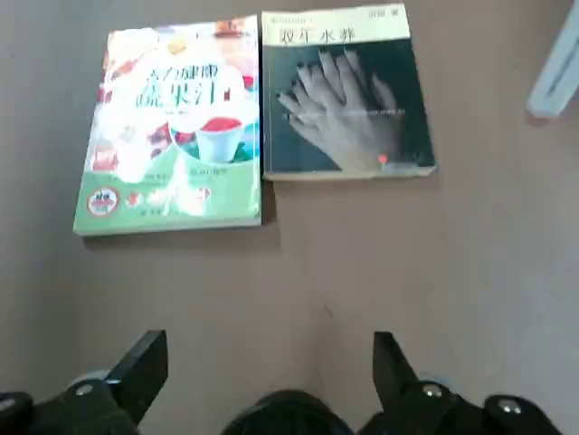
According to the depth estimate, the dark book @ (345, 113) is 13.7 inches from the camera.
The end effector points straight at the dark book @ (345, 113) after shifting 2.3 inches right and 5.2 inches up.
